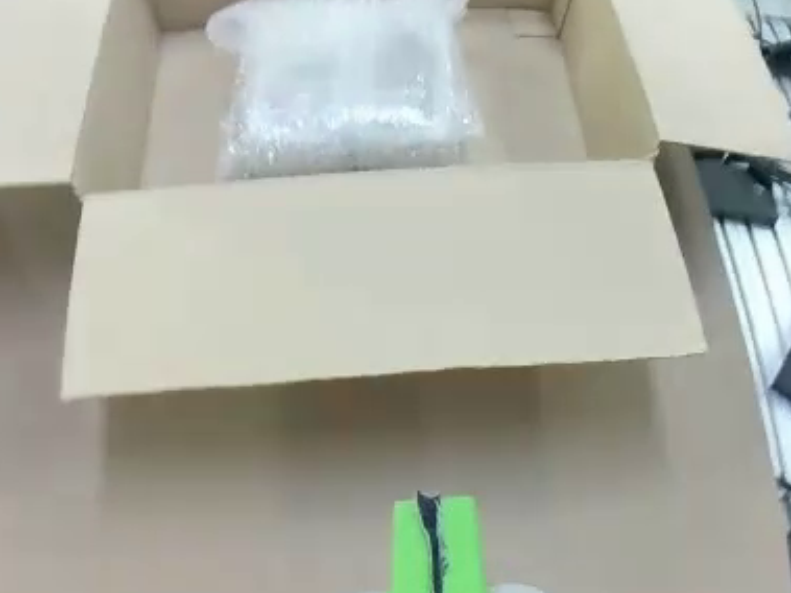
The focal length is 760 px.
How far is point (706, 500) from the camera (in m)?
0.44
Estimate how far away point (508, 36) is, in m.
0.61
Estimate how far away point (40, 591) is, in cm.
41.6
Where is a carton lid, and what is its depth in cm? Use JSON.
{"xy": [286, 280], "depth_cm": 39.3}
